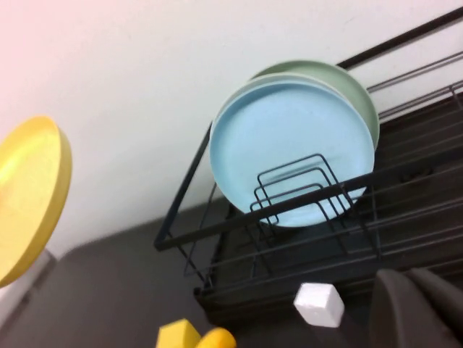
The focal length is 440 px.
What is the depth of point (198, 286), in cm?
56.4
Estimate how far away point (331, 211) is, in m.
0.507
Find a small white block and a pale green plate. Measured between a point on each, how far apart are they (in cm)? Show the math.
Small white block: pixel (319, 304), depth: about 41.8 cm
Pale green plate: pixel (328, 74), depth: about 50.9 cm
Gap across the image: about 24.2 cm
Depth gap = 50.9 - 41.8 = 9.1 cm
Distance = sqrt(gap across the image^2 + depth gap^2) = sqrt(24.2^2 + 9.1^2) = 25.9 cm
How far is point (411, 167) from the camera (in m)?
0.355
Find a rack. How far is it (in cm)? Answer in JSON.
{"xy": [402, 225], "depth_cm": 46.3}
